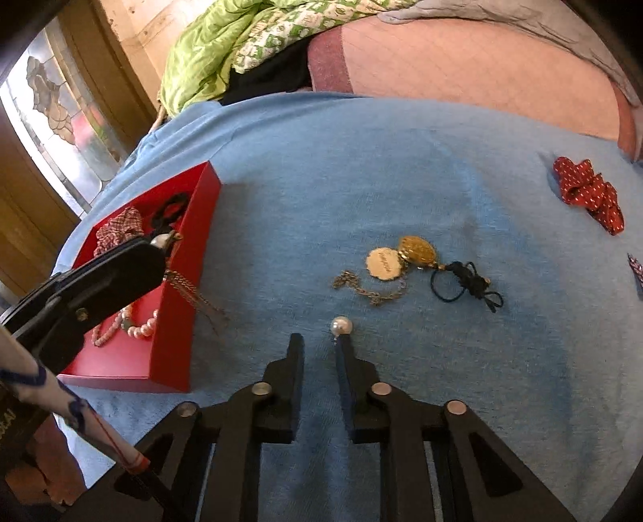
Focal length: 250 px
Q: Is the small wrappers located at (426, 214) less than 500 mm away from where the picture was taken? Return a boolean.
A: can't see any small wrappers
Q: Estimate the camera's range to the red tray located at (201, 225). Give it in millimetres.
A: 204
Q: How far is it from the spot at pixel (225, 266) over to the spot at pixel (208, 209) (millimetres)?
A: 80
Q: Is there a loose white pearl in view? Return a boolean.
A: true
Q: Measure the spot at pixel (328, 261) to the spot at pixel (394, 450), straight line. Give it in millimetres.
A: 125
